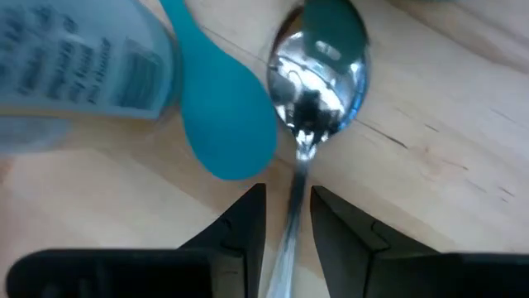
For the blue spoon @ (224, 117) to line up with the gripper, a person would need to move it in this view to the right.
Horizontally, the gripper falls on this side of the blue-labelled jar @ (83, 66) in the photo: right
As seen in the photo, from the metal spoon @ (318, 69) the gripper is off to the left.
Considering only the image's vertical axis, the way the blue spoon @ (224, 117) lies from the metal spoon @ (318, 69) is down.
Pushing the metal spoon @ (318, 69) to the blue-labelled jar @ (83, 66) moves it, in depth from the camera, closer
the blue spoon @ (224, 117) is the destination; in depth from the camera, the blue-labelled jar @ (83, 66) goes farther
